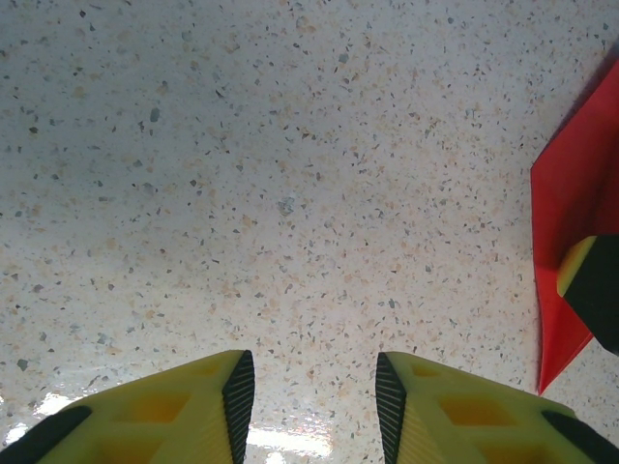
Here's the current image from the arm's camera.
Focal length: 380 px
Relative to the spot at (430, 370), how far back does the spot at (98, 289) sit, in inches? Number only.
2.7
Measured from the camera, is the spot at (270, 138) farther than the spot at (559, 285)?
No.
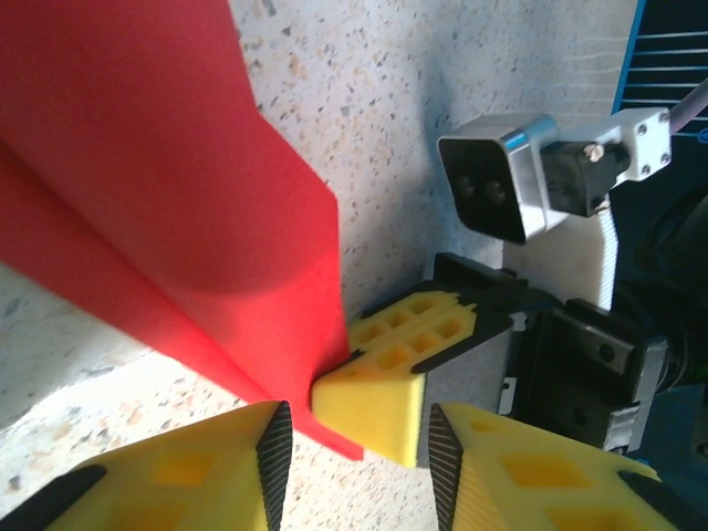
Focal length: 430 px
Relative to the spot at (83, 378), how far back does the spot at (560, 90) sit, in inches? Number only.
8.6
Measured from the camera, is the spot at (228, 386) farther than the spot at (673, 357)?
No.
